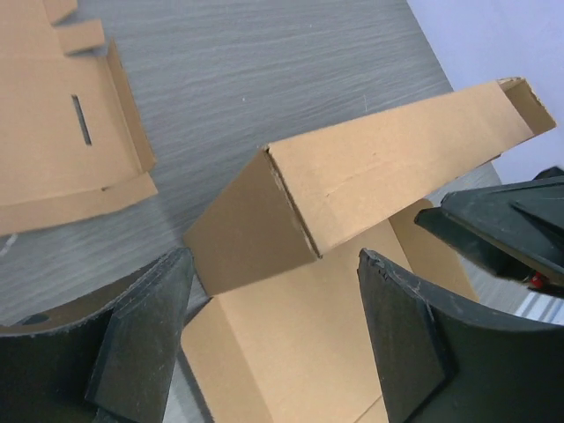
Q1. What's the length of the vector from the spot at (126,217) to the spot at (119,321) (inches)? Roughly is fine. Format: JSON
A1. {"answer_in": 9}

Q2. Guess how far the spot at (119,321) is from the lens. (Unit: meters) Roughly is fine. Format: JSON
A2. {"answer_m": 0.08}

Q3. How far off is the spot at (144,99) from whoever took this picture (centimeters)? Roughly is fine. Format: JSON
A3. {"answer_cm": 33}

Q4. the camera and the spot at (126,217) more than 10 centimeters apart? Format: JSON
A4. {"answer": true}

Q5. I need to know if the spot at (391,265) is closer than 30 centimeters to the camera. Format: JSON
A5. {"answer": true}

